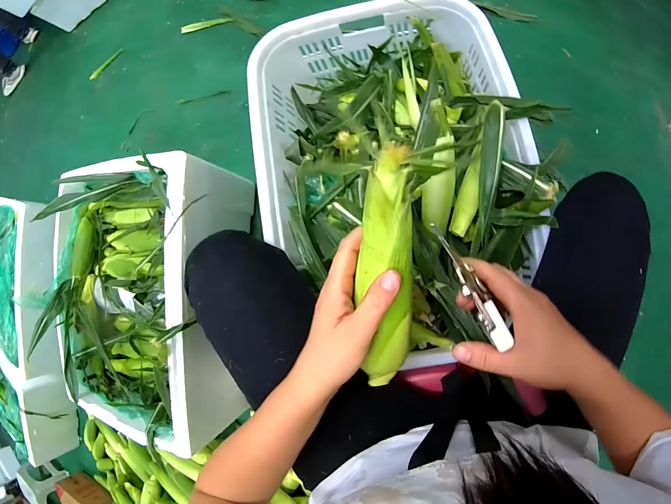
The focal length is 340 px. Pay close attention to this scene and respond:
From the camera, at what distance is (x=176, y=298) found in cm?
54.9

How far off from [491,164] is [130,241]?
0.706m

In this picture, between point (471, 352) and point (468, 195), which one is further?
point (468, 195)

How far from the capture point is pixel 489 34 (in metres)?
0.436

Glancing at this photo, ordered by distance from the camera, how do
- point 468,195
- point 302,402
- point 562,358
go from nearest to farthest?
point 562,358 < point 302,402 < point 468,195

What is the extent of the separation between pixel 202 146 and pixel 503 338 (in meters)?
0.897

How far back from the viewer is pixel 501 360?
23.9 cm

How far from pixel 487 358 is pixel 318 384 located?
141 millimetres

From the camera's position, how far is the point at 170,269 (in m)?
0.550

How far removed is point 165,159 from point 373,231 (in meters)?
0.471

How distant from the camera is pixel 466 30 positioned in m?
0.489

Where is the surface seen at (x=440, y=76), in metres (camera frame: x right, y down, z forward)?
(0.188, -0.310, 0.533)

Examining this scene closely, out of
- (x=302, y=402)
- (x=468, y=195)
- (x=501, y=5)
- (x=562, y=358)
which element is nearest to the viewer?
(x=562, y=358)

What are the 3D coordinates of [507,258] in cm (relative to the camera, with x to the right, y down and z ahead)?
(25.8, 1.1, 46.9)

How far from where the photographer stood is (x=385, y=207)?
0.844 feet

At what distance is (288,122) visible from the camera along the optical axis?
62.6cm

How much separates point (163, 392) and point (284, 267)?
0.347 m

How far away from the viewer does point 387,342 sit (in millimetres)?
299

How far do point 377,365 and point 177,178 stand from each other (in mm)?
460

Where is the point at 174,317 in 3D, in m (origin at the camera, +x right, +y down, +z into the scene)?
(-0.282, 0.116, 0.549)

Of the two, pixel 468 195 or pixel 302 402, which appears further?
pixel 468 195

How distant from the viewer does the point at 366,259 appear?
0.278m
